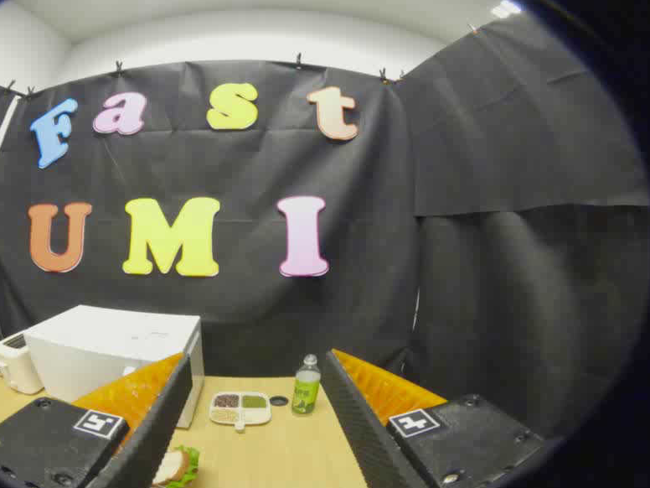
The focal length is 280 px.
Input: how far away is the tray at (x=239, y=409) from the camera in this shot
Output: approximately 54.8 centimetres
Input: distance camera the microwave at (x=120, y=351)
Output: approximately 37.6 centimetres
Input: Okay, pixel (x=474, y=254) versus pixel (x=421, y=154): which one's closer to the camera?
Output: pixel (x=474, y=254)
Input: Given pixel (x=205, y=63) and pixel (x=70, y=273), return the one closer to the camera.
Output: pixel (x=70, y=273)
Input: Given pixel (x=244, y=290) and pixel (x=408, y=236), return the one farther from the camera.
Output: pixel (x=408, y=236)
Input: How far is pixel (x=38, y=153) from where the picture was taken?
Output: approximately 55.9 centimetres
Input: How far is the microwave at (x=120, y=351) located from the tray at (x=239, y=409)?
Output: approximately 35.7 centimetres
